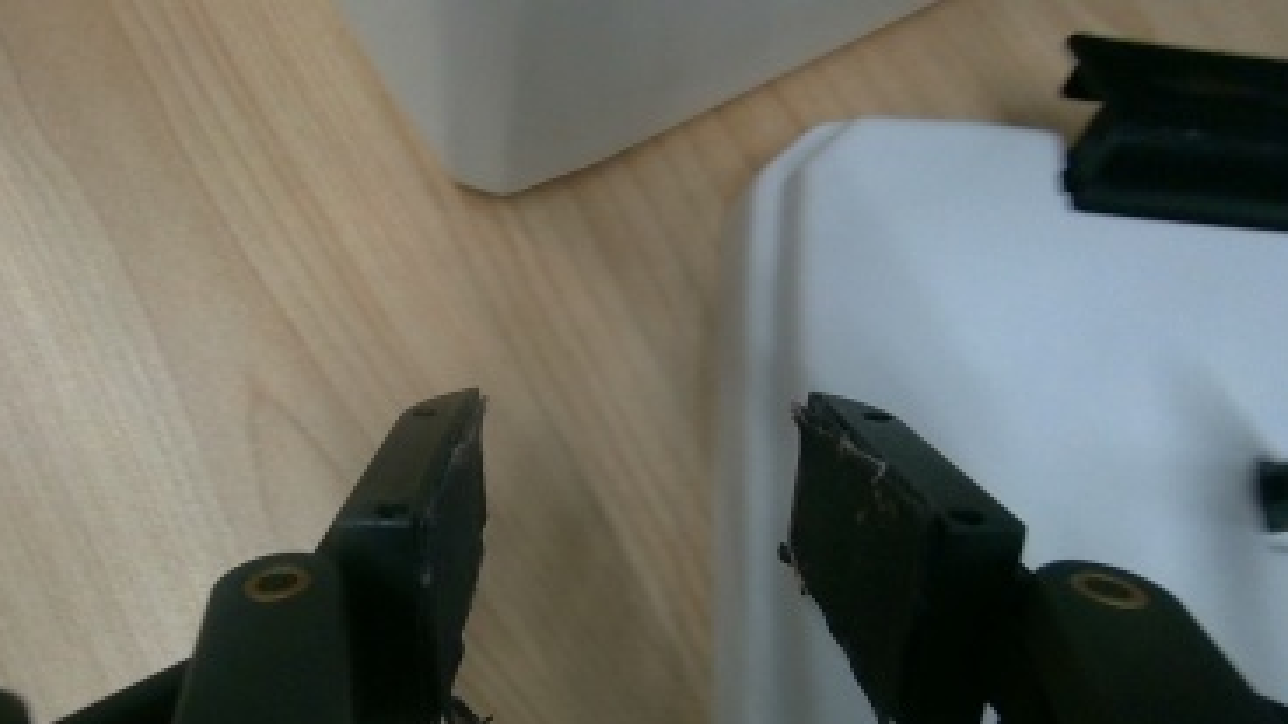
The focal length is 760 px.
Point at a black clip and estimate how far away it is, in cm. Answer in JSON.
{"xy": [1191, 134], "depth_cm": 13.1}
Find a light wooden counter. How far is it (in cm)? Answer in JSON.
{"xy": [89, 264], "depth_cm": 14.3}
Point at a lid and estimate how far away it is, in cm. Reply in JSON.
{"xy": [1051, 351], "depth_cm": 13.1}
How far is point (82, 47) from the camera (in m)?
0.15
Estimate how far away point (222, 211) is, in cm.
14.8
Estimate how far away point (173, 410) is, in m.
0.14
